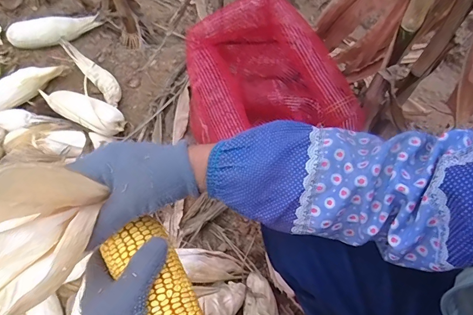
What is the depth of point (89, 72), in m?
0.84
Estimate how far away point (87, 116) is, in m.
0.79
